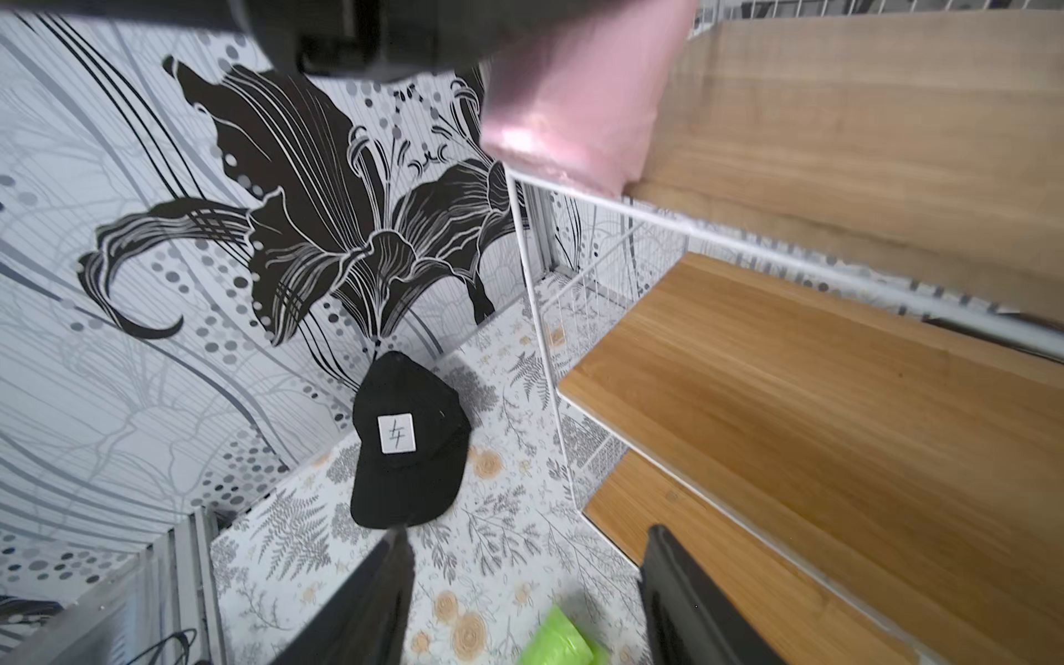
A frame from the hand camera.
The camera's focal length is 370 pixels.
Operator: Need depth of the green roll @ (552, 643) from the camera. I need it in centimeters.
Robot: I'd say 34.7 centimeters.
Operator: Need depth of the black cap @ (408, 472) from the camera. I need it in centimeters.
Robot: I'd say 51.5 centimeters.
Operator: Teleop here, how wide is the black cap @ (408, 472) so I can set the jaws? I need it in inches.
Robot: I'd say 6.0 inches.
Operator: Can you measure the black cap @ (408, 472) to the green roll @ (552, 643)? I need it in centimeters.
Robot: About 26.7 centimeters apart.
